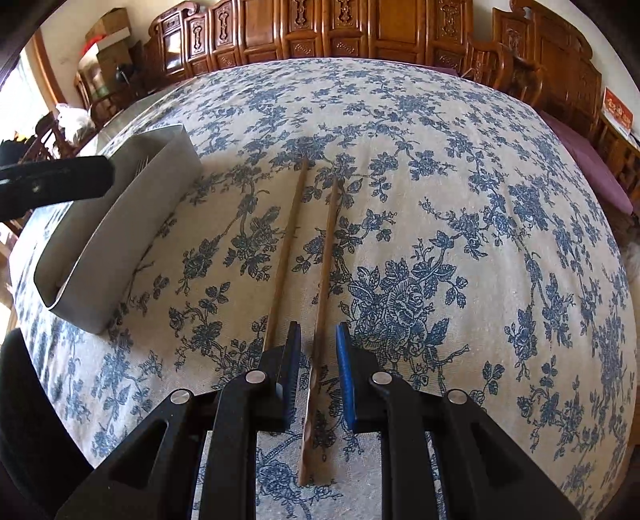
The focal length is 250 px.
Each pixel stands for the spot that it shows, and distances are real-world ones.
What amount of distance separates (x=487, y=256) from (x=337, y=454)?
157mm

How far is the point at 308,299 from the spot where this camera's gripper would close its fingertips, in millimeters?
24

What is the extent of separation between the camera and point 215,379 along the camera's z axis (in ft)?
0.399

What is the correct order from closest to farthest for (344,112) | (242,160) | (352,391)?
(352,391)
(242,160)
(344,112)

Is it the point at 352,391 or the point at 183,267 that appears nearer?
the point at 352,391

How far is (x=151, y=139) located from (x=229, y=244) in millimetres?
193

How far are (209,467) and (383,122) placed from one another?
1.018 feet

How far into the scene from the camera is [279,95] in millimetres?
313

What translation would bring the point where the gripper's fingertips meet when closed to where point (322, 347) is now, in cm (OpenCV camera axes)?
(0.1, 0.5, -0.2)

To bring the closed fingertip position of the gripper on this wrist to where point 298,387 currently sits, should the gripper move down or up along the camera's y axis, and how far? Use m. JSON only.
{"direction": "down", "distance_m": 0.024}

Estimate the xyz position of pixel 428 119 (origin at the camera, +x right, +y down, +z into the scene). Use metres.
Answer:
(0.134, -0.184, 0.239)

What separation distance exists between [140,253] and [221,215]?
8.0 cm

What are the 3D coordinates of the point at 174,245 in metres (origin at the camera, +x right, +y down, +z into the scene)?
(-0.116, -0.020, 0.175)

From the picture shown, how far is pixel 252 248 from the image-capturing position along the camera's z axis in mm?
165

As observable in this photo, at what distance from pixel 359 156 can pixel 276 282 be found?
139 millimetres

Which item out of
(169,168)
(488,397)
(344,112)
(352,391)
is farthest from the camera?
(344,112)

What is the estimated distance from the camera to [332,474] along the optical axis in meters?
0.092

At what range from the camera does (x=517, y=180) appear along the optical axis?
0.601 ft

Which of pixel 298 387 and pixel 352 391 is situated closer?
pixel 352 391

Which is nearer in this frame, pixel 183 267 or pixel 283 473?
pixel 283 473

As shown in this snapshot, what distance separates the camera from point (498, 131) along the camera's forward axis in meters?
0.237

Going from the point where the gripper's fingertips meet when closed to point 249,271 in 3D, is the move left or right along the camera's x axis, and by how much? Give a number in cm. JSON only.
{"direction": "left", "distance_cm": 4.6}

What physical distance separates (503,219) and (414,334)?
12.9cm

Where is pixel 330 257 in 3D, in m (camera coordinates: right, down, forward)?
(0.007, -0.008, 0.155)

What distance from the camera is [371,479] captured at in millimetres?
89

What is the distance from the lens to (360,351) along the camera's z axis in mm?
96

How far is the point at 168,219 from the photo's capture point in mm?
192
